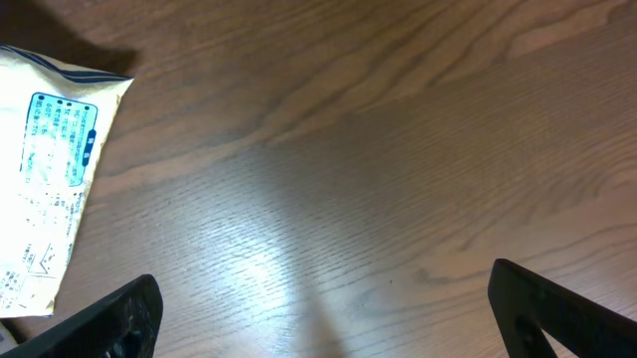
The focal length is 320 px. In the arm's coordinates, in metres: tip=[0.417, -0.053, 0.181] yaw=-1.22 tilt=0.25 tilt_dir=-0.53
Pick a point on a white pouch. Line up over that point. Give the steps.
White pouch: pixel (61, 97)
Going straight down, the gripper lands at: (274, 160)
Gap right in the picture ≈ -0.131 m
Gap up in the picture ≈ 0.053 m
Picture right, in the arm's axes = (cos(yaw), sin(yaw)) = (cos(-1.22), sin(-1.22)) = (0.344, -0.939)
Picture up, in the arm's axes = (-sin(yaw), cos(yaw)) = (0.939, 0.344)
Move = gap right * picture right + gap up * picture up = -0.131 * (0.344, -0.939) + 0.053 * (0.939, 0.344) = (0.005, 0.141) m
Goal = tip + move = (0.417, -0.053) + (0.005, 0.141) = (0.422, 0.088) m
Length of the move = sqrt(0.005^2 + 0.141^2) = 0.141 m
Lined up to begin with (within 0.02 m)? 0.141 >= 0.02, so no
